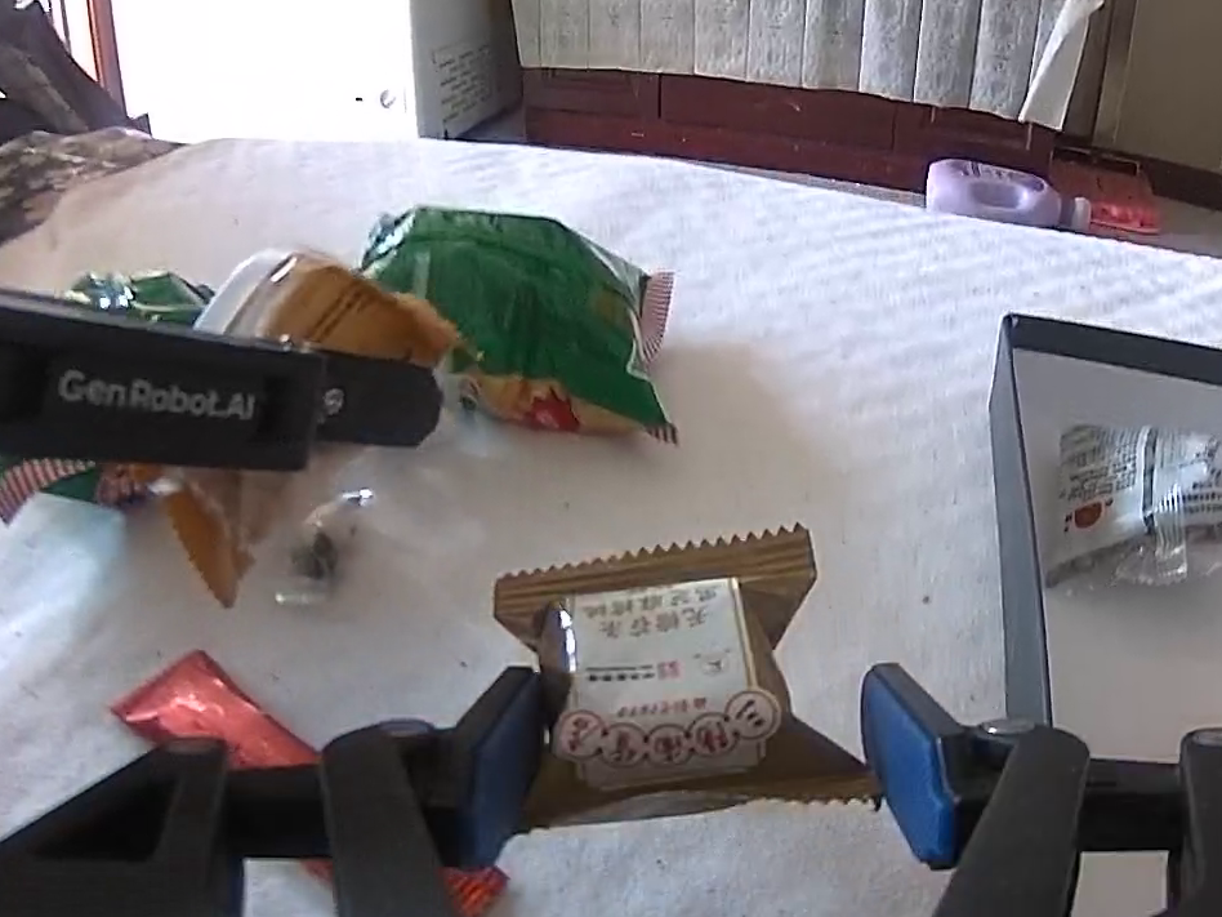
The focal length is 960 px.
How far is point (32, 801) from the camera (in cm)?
19.4
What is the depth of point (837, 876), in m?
0.200
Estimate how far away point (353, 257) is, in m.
0.470
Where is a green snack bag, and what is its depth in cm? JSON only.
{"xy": [557, 325], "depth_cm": 32.0}
